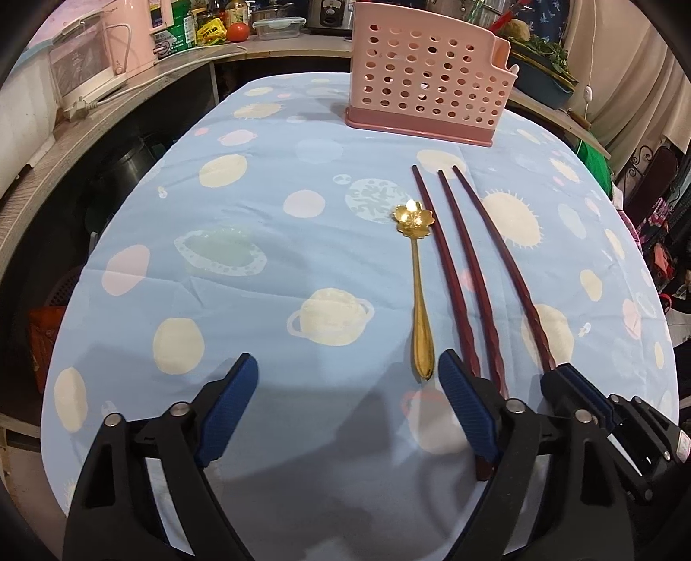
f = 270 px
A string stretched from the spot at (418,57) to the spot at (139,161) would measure 51 centimeters.
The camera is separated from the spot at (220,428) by 7 centimeters.
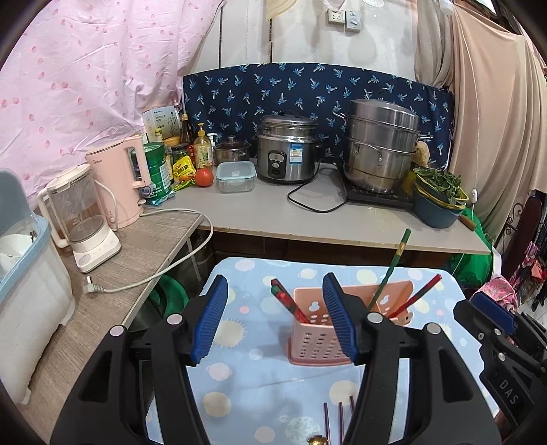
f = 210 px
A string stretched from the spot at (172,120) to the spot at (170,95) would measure 14 centimeters.
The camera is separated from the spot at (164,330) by 6 centimeters.
